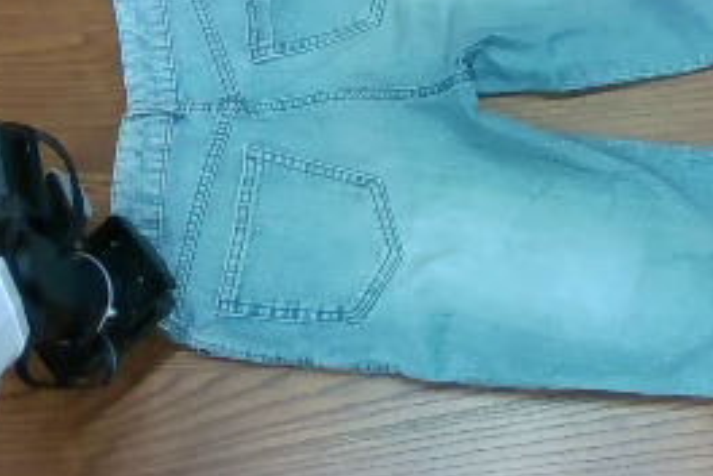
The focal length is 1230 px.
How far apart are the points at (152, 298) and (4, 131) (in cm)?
14.6
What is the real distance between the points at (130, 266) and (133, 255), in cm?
0.7
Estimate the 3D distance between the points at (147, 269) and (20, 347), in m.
0.187
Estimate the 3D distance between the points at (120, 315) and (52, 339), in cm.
5.9
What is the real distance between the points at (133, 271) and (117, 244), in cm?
2.2
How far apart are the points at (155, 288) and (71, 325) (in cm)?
6.1
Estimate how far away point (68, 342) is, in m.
0.770
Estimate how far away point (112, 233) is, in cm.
81.6
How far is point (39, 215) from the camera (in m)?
0.733
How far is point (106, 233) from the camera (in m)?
0.817
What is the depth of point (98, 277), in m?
0.782
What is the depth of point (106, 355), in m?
0.812
